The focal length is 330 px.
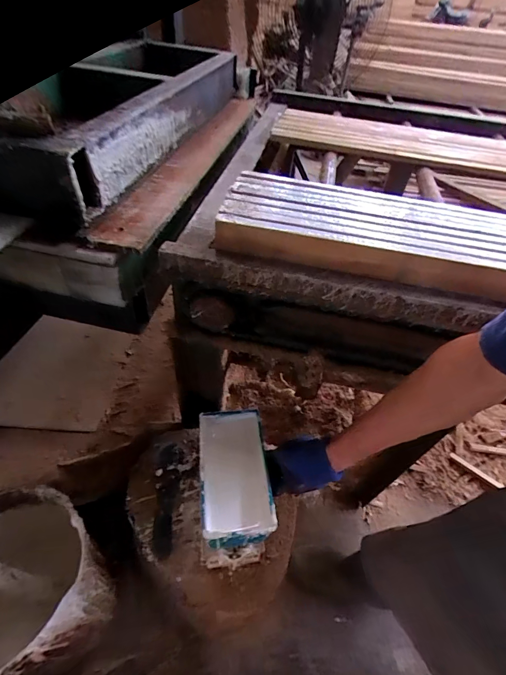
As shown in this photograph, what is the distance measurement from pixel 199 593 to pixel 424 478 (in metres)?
0.93

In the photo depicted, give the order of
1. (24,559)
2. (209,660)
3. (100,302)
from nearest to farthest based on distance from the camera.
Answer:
1. (100,302)
2. (24,559)
3. (209,660)

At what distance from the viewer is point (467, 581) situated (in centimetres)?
47.6

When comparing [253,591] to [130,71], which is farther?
[130,71]

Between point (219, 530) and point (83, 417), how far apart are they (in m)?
0.99

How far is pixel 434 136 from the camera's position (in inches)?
41.15

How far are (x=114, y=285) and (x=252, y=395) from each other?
0.85 metres

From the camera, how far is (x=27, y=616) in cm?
70.3

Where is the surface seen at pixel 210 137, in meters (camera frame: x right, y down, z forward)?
(-0.130, -0.610, 1.022)

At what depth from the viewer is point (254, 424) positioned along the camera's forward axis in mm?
572

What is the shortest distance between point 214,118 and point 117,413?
1.10 m

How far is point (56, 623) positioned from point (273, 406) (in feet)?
2.92

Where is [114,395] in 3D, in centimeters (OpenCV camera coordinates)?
(-53.9, 22.5, 130.3)

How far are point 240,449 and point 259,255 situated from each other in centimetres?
31.0

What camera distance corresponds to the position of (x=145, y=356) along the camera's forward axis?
5.052ft

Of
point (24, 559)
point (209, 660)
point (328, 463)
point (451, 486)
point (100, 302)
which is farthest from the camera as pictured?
point (451, 486)

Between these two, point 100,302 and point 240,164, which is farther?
point 240,164

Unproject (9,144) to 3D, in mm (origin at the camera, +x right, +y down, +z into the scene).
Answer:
(-326, -258, 448)

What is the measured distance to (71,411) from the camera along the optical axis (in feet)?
4.05

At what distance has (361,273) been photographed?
463mm

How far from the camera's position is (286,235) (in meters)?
0.44

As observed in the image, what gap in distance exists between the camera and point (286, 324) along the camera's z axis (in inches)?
21.79
